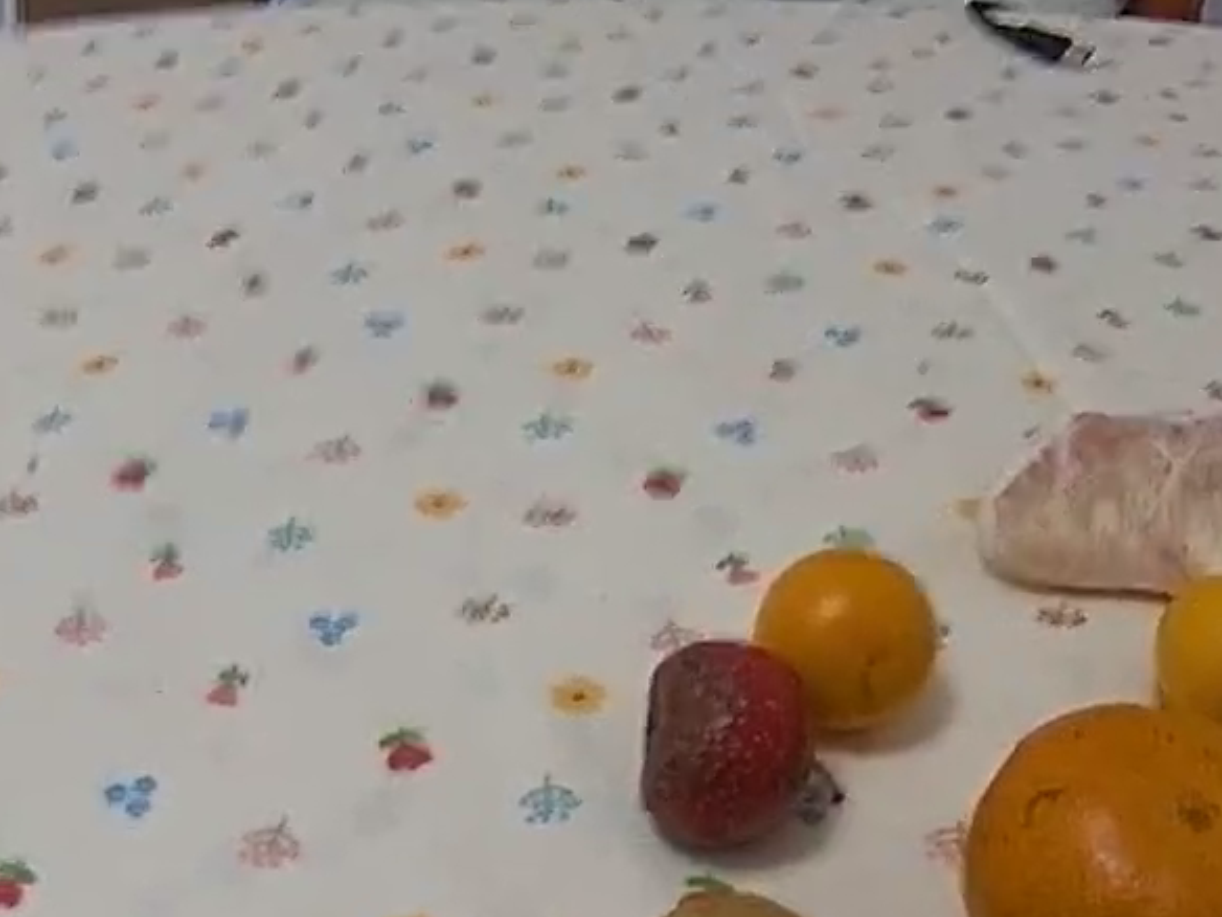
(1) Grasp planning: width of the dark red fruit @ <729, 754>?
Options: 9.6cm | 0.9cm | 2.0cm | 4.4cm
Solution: 2.0cm
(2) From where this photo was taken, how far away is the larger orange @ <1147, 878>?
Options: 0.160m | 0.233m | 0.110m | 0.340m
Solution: 0.160m
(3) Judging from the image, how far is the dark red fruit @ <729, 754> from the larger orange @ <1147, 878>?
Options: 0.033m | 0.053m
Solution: 0.053m
